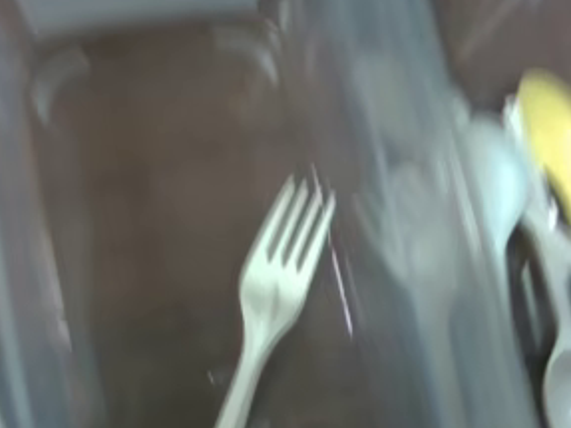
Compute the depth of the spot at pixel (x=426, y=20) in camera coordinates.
0.304 metres.
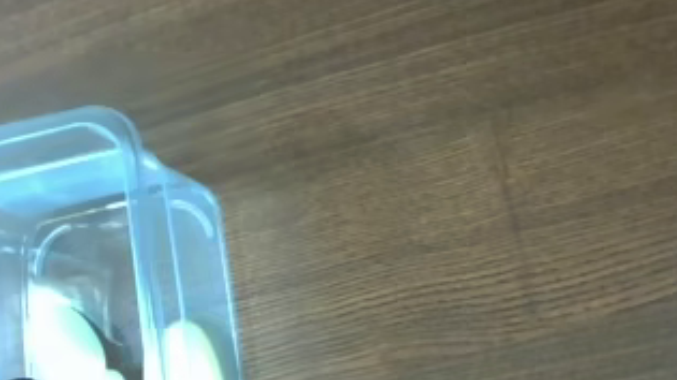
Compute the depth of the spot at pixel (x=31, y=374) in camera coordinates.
0.365 metres.
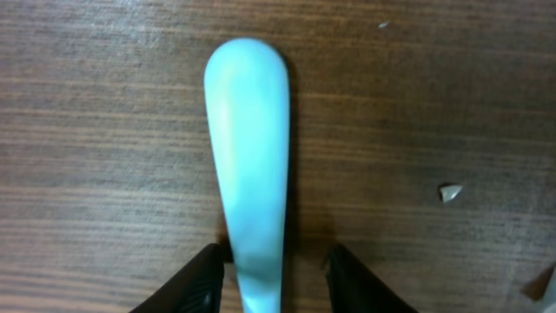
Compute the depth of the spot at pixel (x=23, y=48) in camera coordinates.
0.076 metres.
